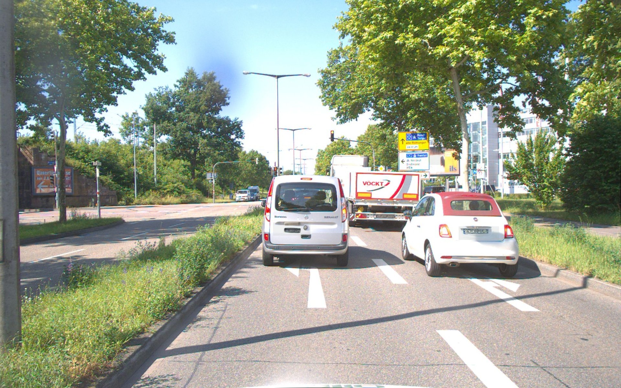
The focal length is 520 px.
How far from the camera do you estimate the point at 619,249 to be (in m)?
9.88

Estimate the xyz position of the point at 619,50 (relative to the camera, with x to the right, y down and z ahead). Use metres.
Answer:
(5.79, -2.55, 9.95)

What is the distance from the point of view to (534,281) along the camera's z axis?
8960 mm

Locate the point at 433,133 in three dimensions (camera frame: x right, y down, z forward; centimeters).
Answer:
(810, -373, 3581)

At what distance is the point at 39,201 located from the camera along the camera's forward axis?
54221 mm

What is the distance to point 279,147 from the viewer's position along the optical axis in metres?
41.3

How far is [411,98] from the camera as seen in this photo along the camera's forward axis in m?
31.1

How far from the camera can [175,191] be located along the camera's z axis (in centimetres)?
6610

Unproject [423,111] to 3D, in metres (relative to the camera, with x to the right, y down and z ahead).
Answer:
(7.31, -5.17, 35.44)

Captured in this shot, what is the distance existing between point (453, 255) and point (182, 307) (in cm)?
487

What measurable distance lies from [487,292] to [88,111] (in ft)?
83.7

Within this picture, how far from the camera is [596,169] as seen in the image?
2282 centimetres

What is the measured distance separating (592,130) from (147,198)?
50.2 meters

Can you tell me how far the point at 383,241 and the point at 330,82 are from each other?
68.4ft

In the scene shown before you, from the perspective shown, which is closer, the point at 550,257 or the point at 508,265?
the point at 508,265

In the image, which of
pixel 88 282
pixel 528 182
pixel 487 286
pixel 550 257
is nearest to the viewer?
pixel 88 282

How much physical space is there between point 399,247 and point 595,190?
14310 millimetres

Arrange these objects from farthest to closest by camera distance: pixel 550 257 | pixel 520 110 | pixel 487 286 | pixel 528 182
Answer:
pixel 528 182
pixel 520 110
pixel 550 257
pixel 487 286

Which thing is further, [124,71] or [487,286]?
[124,71]

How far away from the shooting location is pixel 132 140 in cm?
7224

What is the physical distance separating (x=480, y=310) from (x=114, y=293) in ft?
15.1

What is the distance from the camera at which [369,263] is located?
10.9 metres
